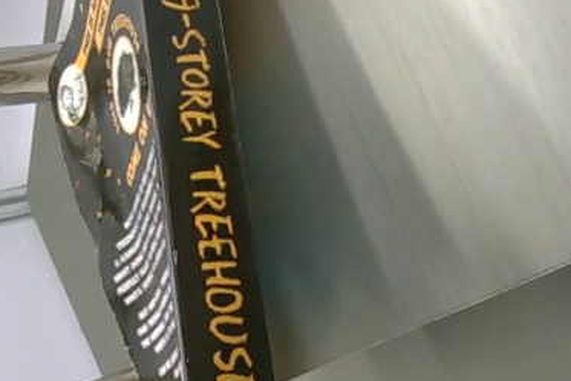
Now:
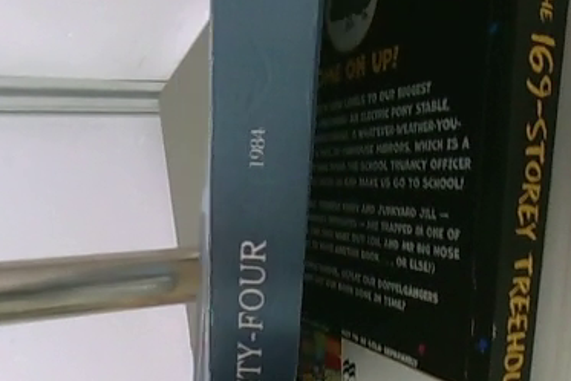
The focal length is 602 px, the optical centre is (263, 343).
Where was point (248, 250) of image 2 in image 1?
moved
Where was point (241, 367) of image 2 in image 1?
moved
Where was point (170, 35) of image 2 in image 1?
[15, 134]
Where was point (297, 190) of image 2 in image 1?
moved
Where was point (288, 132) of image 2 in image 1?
moved
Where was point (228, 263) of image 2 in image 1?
moved
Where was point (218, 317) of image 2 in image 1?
moved
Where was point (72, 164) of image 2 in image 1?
out of view
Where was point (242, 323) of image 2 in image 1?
moved
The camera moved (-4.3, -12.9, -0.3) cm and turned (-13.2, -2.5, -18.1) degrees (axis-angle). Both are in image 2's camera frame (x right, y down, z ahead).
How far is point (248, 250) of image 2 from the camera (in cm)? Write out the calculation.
Match in image 1: it moved, so can't triangulate
Estimated depth ≈ 9.3 cm
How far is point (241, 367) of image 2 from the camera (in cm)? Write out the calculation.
Match in image 1: it moved, so can't triangulate
Estimated depth ≈ 10.0 cm
